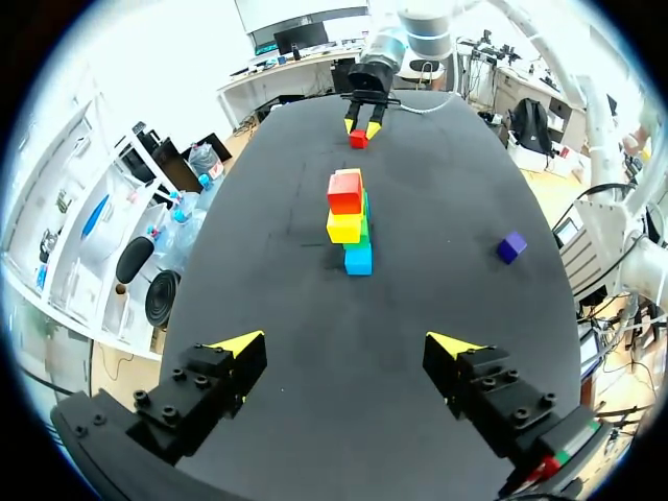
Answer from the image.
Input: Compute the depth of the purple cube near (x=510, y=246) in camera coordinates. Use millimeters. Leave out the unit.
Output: 234
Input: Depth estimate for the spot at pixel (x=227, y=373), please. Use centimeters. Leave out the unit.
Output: 6.3
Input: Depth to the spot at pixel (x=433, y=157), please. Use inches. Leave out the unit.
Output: 15.0
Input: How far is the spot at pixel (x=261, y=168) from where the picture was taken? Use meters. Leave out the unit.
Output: 0.452
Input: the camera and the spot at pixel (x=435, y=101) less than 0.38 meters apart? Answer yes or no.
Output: no
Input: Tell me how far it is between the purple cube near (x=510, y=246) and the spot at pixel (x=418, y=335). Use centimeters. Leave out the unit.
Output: 17.4
